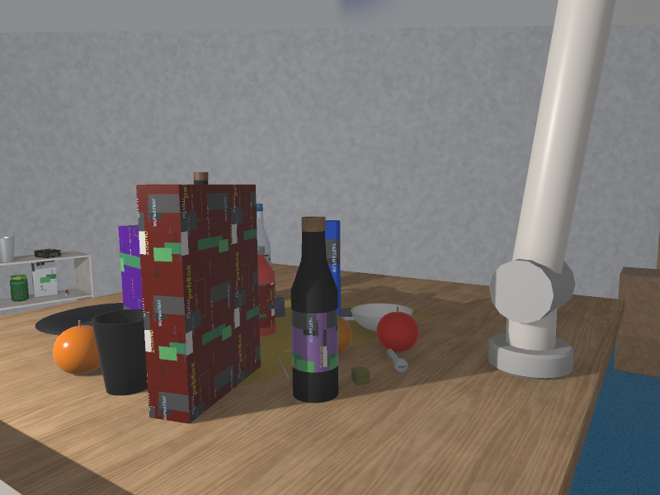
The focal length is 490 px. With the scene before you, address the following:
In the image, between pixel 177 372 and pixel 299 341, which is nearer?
pixel 177 372

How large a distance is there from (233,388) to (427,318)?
47.6 centimetres

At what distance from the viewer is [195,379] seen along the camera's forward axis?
0.571 meters

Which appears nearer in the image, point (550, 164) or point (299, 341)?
point (299, 341)

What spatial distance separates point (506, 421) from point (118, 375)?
1.583 feet

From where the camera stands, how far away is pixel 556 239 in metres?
0.674

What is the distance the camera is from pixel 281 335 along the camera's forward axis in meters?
0.898

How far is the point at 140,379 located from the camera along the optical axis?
651 millimetres

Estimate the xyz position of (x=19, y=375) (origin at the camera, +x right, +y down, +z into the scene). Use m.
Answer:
(-0.452, 0.187, 0.716)

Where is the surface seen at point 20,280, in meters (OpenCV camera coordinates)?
(-1.295, 0.136, 2.056)

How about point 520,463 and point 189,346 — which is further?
point 189,346

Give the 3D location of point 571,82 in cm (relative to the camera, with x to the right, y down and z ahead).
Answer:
(31.0, -21.2, 63.2)

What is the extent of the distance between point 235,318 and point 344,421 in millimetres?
200

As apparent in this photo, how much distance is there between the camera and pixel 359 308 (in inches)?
38.15

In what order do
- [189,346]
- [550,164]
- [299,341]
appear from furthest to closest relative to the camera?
[550,164]
[299,341]
[189,346]

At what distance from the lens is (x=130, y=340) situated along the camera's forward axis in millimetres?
631

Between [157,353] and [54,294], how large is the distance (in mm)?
1918

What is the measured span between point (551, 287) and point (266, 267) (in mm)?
474

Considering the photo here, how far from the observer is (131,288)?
0.781 metres

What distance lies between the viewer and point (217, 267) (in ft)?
2.008

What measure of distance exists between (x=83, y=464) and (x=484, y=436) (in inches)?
16.24

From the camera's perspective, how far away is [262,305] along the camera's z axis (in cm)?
88.7

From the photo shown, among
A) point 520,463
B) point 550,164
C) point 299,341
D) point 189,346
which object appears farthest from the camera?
point 550,164
